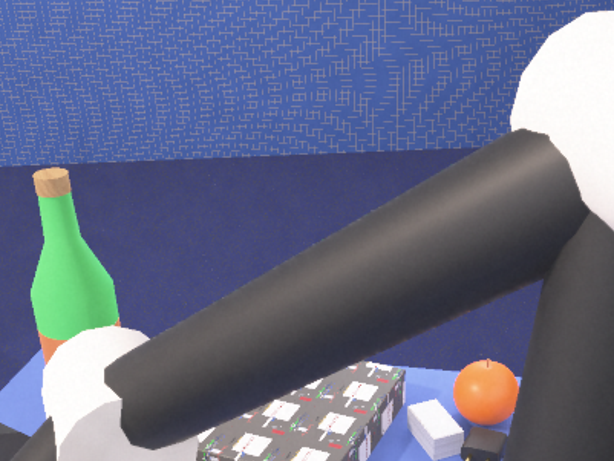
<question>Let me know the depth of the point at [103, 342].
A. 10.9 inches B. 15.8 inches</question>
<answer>B</answer>
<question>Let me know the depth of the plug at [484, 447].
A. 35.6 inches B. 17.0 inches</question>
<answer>A</answer>
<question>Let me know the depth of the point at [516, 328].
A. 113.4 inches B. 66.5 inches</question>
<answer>A</answer>
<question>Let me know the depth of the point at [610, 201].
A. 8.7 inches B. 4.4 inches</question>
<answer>A</answer>
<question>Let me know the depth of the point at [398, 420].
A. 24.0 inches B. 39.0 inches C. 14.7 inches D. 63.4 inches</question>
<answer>B</answer>
